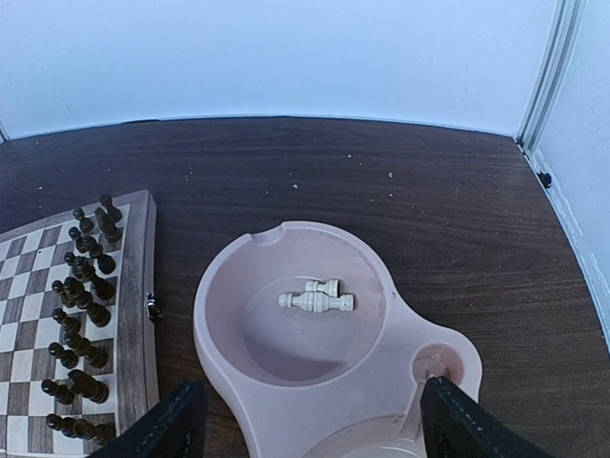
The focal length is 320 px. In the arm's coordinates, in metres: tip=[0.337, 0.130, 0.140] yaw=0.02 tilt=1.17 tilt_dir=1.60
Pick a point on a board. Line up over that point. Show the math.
Board: pixel (32, 248)
Spot straight below the gripper: (321, 431)
Offset right in the picture ≈ -0.319 m
Offset up in the picture ≈ 0.149 m
Picture right, in the arm's axes = (cos(yaw), sin(yaw)) = (cos(0.02), sin(0.02)) = (1.000, 0.020)
Picture up, in the arm's axes = (-sin(yaw), cos(yaw)) = (-0.020, 1.000)
Move = offset right × picture right + offset up × picture up = -0.319 × (1.000, 0.020) + 0.149 × (-0.020, 1.000) = (-0.322, 0.143) m
New position = tip + move = (0.337, 0.130) + (-0.322, 0.143) = (0.015, 0.273) m
Length of the move = √((-0.322)² + 0.143²) = 0.352 m
Lined up before the move (within 0.02 m)? 0.352 ≥ 0.02, so no
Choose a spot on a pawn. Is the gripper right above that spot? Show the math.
Pawn: pixel (67, 357)
Spot straight below the gripper: (321, 431)
Offset right in the picture ≈ -0.194 m
Offset up in the picture ≈ 0.034 m
Picture right, in the arm's axes = (cos(yaw), sin(yaw)) = (cos(0.02), sin(0.02)) = (1.000, 0.020)
Picture up, in the arm's axes = (-sin(yaw), cos(yaw)) = (-0.020, 1.000)
Move = offset right × picture right + offset up × picture up = -0.194 × (1.000, 0.020) + 0.034 × (-0.020, 1.000) = (-0.195, 0.030) m
New position = tip + move = (0.337, 0.130) + (-0.195, 0.030) = (0.142, 0.160) m
Length of the move = √((-0.195)² + 0.030²) = 0.197 m
Lined up (within 0.02 m)? 0.197 ≥ 0.02, so no
